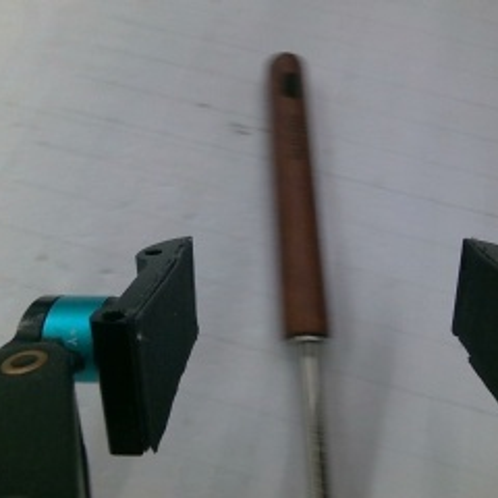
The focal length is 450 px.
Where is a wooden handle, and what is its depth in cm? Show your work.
Pixel: (295, 202)
Edge pixels: (276, 197), (311, 195)
Size in pixels = sqrt((311 - 276)**2 + (197 - 195)**2) = 35 px
True size ~ 1.4 cm
Depth = focal length * true size / size in pixels = 450 * 1.4 / 35 = 18.0 cm
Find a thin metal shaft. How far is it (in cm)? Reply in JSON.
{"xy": [308, 345], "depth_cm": 15.7}
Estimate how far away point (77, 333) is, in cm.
7.5
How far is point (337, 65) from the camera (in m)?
0.216
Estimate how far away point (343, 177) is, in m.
0.190
